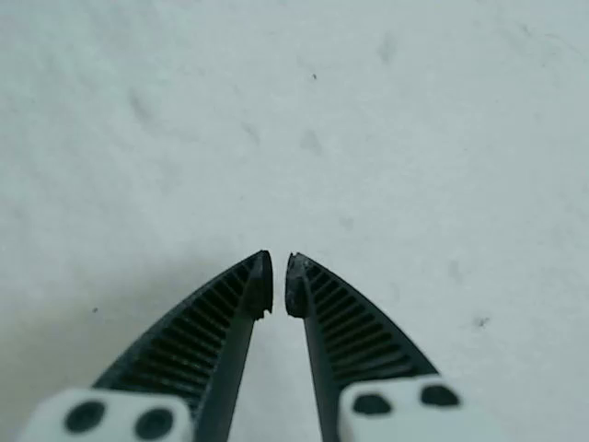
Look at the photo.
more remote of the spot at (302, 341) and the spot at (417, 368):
the spot at (302, 341)
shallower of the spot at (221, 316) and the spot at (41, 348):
the spot at (221, 316)
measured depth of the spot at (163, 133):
147 millimeters
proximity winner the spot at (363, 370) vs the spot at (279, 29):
the spot at (363, 370)
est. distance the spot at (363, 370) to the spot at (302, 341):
60 millimeters
